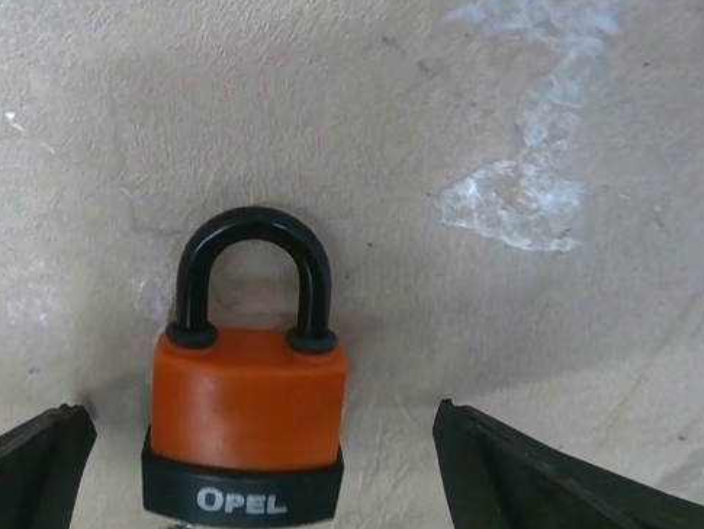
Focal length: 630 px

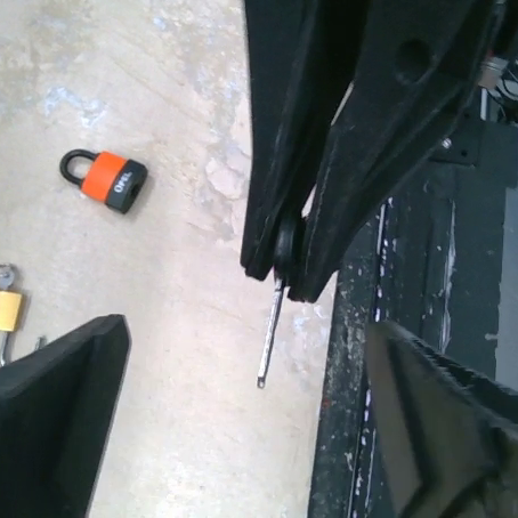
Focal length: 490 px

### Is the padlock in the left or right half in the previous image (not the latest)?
left

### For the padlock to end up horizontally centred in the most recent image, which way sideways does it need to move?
right

